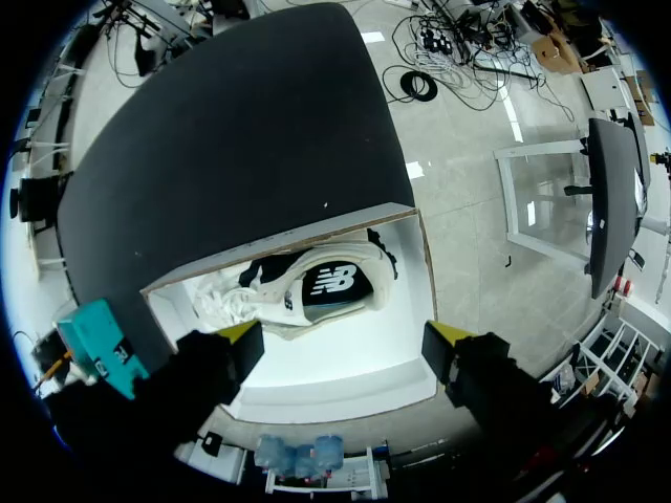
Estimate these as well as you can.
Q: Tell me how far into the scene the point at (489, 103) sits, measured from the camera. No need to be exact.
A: around 91 centimetres
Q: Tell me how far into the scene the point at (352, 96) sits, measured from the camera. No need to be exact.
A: around 26 centimetres
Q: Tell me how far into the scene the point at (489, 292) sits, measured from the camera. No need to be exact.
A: around 121 centimetres
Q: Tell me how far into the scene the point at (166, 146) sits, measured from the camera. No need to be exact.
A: around 26 centimetres
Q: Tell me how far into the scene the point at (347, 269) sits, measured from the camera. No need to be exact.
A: around 26 centimetres
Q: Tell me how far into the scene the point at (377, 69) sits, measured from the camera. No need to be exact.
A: around 87 centimetres
